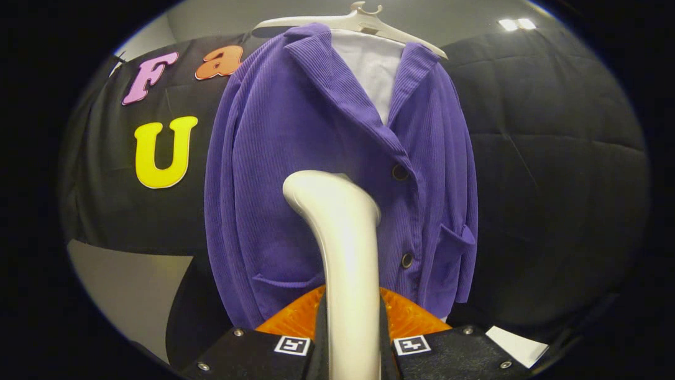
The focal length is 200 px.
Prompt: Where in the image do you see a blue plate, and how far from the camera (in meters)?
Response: I'd need a view that shows the blue plate, and this one doesn't.

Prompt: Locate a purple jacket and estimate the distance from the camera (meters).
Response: 296,155, 0.21 m

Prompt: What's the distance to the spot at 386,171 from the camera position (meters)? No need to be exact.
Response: approx. 0.23 m

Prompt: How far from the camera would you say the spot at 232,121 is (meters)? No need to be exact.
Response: approx. 0.19 m

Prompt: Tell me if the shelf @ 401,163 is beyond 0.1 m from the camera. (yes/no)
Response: This image doesn't seem to have a shelf in it.

